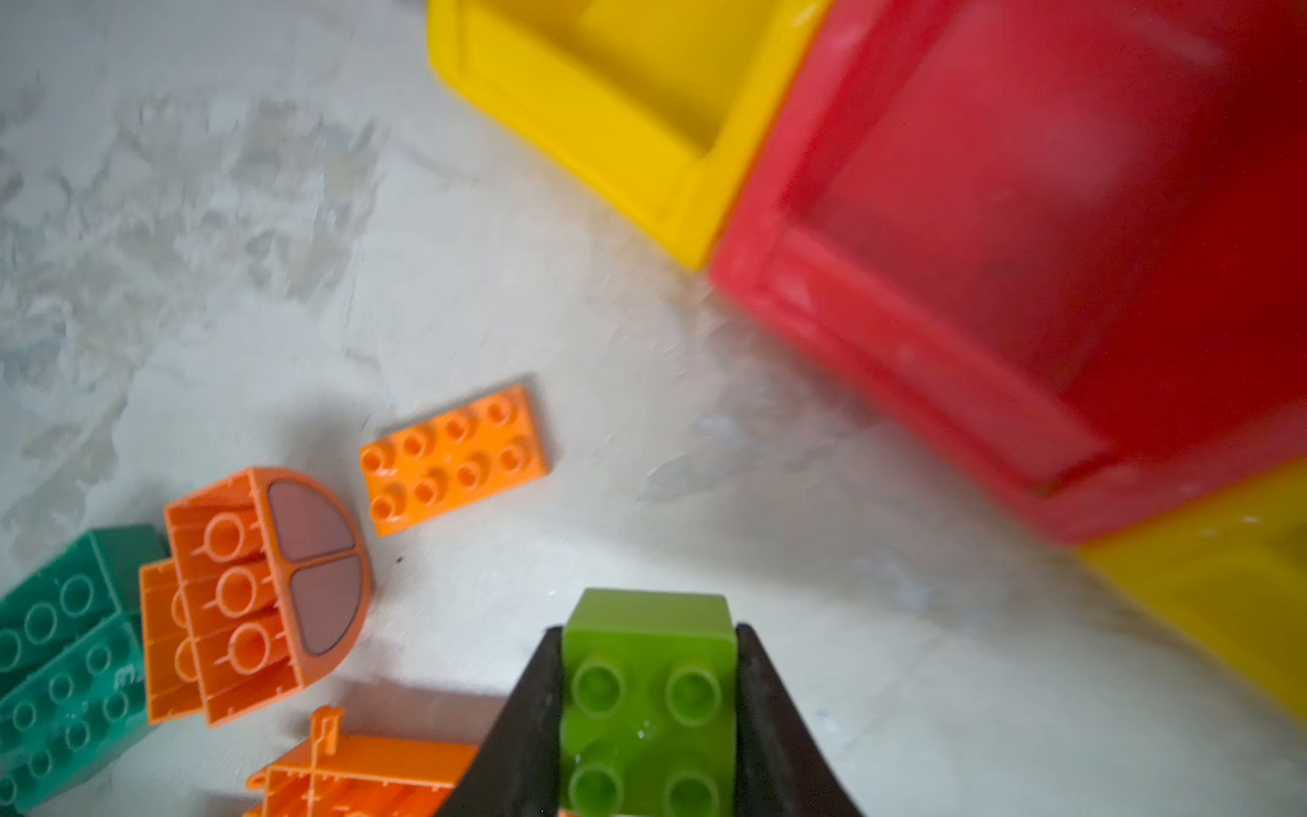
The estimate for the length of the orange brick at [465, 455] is 6 centimetres.
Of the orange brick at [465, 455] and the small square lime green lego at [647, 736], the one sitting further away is the orange brick.
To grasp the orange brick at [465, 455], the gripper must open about 3 centimetres.
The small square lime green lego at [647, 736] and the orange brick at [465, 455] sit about 11 centimetres from each other.
